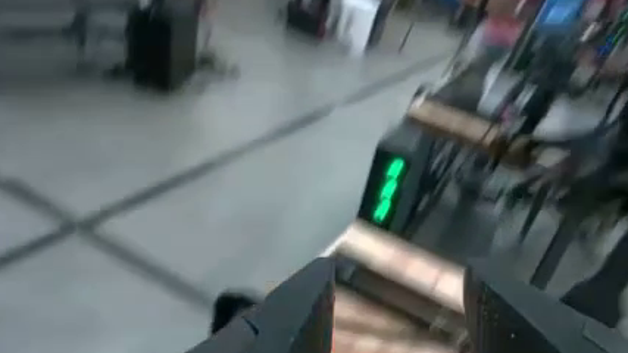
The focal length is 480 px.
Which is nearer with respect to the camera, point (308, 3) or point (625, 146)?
point (625, 146)

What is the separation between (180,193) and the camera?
2.569 meters

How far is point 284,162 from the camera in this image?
3.089 m

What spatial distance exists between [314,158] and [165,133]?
37.85 inches

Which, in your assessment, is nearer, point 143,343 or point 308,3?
point 143,343

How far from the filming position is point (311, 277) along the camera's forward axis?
9.1 centimetres

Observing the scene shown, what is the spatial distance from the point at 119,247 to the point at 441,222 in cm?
154.7

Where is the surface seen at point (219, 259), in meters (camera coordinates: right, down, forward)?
(-0.413, 0.371, 2.156)

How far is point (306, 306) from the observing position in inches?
3.04

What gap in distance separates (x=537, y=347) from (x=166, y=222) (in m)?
2.380

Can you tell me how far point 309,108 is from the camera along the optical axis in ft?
13.142

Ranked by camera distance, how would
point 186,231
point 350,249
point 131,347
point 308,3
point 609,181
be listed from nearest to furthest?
1. point 609,181
2. point 350,249
3. point 131,347
4. point 186,231
5. point 308,3

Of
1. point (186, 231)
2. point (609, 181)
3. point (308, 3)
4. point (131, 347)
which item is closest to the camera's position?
point (609, 181)

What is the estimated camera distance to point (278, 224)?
2475 millimetres

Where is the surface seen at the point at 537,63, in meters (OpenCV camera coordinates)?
(0.852, -0.430, 1.753)

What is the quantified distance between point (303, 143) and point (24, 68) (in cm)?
204.5

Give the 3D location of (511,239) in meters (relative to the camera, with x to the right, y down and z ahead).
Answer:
(1.053, 0.333, 2.441)

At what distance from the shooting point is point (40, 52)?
385.6 cm

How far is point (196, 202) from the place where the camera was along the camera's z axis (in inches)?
99.49

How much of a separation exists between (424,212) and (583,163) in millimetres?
2120

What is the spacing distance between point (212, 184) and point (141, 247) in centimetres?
67.0

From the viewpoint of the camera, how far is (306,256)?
227.1 cm

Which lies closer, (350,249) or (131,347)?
(350,249)
